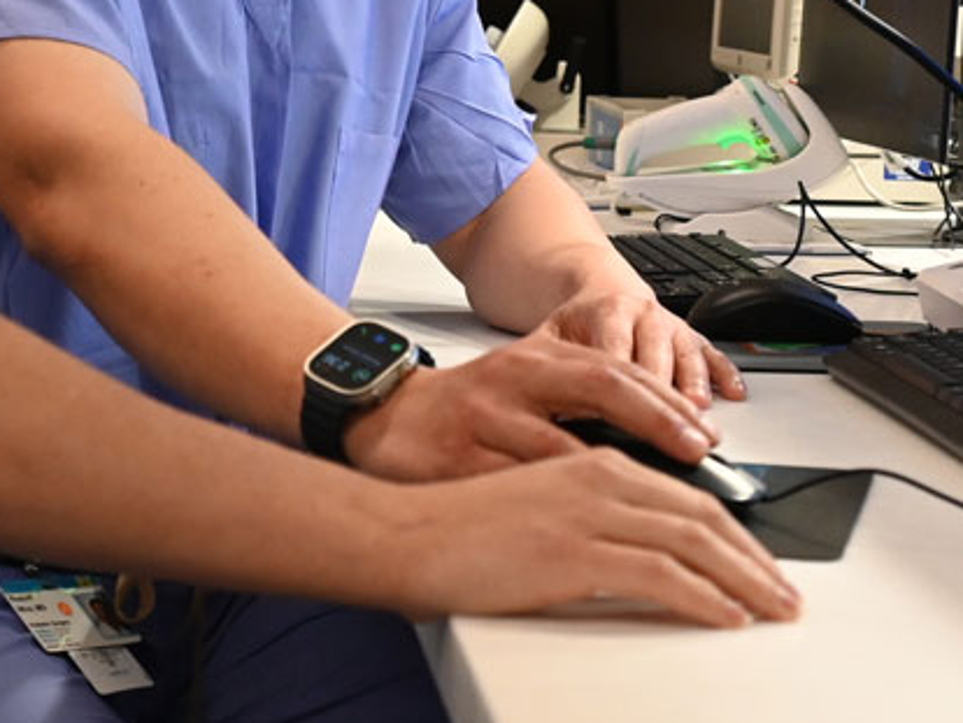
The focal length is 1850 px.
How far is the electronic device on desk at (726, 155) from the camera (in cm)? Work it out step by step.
Endpoints: (615, 198), (824, 116)
Actual size ~ 23.2 cm
Size in the image = sqrt((824 - 615)**2 + (198 - 116)**2) = 225 px
Depth = focal length * actual size / size in the image = 1850 * 23.2 / 225 = 190.8 cm
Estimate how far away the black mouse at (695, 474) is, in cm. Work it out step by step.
Endpoints: (578, 419), (760, 502)
Actual size ~ 9.9 cm
Size in the image = sqrt((760 - 578)**2 + (502 - 419)**2) = 200 px
Depth = focal length * actual size / size in the image = 1850 * 9.9 / 200 = 91.6 cm
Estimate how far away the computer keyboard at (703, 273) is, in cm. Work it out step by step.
Endpoints: (627, 261), (778, 265)
Actual size ~ 12.4 cm
Size in the image = sqrt((778 - 627)**2 + (265 - 261)**2) = 151 px
Depth = focal length * actual size / size in the image = 1850 * 12.4 / 151 = 151.9 cm
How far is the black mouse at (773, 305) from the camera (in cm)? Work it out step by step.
Endpoints: (684, 317), (859, 321)
Actual size ~ 12.0 cm
Size in the image = sqrt((859 - 684)**2 + (321 - 317)**2) = 175 px
Depth = focal length * actual size / size in the image = 1850 * 12.0 / 175 = 126.9 cm
